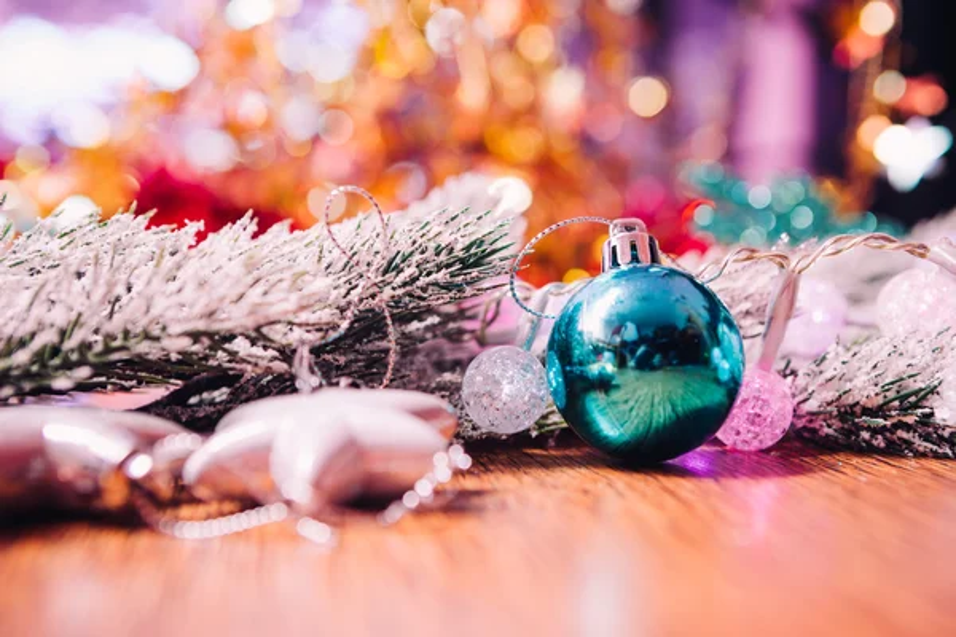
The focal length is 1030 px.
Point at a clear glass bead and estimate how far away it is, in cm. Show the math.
Pixel: (505, 389)
Edges: (493, 432), (518, 347)
Size in the image = √((518 − 493)² + (432 − 347)²) = 89 px
Physical size ≈ 2.4 cm
Depth = focal length × physical size ÷ size in the image = 1030 × 2.4 ÷ 89 = 27.8 cm
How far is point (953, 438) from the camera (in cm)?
28.3
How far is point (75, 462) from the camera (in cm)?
22.2
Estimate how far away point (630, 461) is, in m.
0.275
